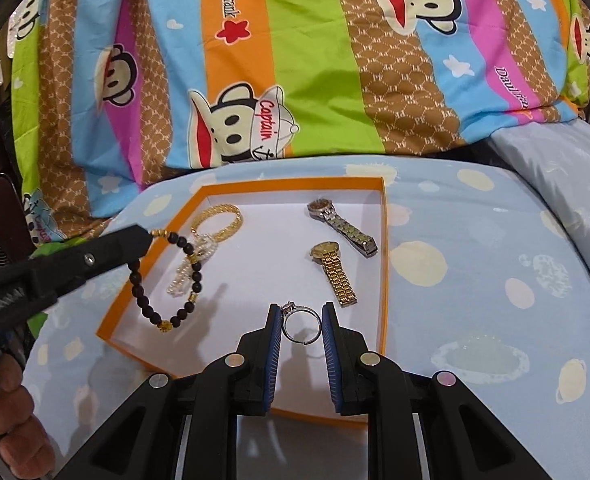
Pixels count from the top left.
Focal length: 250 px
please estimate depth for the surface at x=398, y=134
The estimated depth of the surface at x=398, y=134 from the camera is 36.6cm.
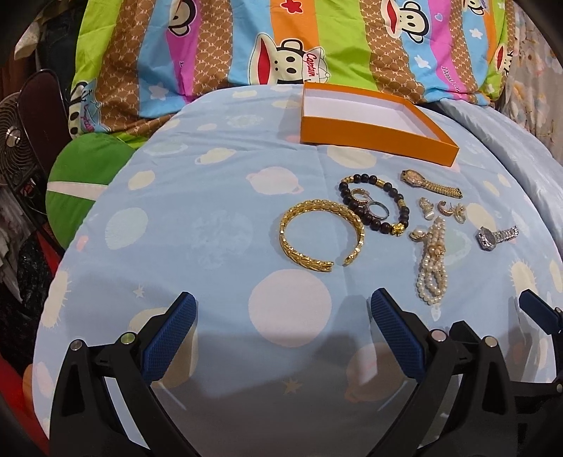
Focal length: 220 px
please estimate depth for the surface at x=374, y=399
The estimated depth of the surface at x=374, y=399 from the camera is 8.0cm.
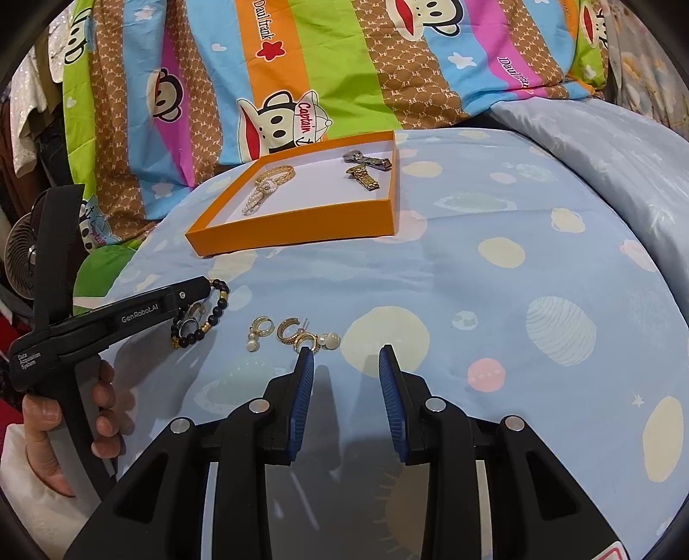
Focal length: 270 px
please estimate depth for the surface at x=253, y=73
The estimated depth of the surface at x=253, y=73 from the camera is 43.4cm.
